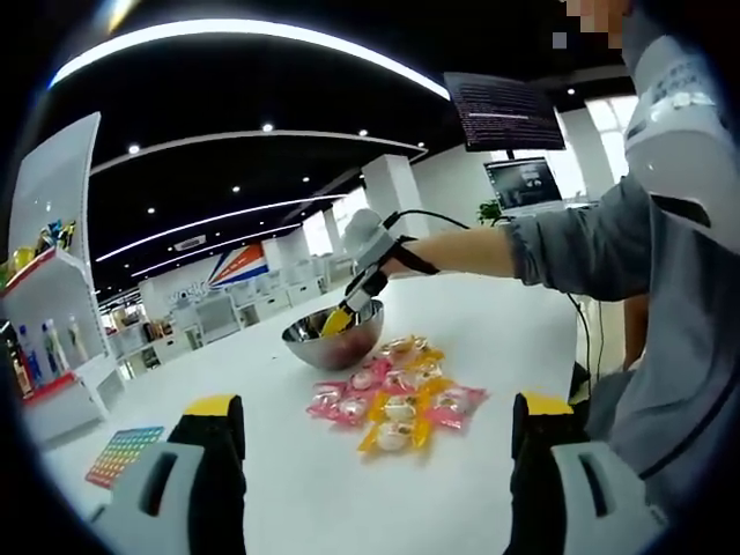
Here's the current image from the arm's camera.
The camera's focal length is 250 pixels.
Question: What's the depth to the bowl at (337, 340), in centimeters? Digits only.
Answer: 36

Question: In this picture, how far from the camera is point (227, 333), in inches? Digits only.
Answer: 78

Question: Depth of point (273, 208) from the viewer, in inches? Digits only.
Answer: 210

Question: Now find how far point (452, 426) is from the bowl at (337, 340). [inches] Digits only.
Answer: 8

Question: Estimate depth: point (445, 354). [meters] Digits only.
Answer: 0.38

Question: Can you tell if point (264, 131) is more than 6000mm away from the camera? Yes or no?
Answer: No

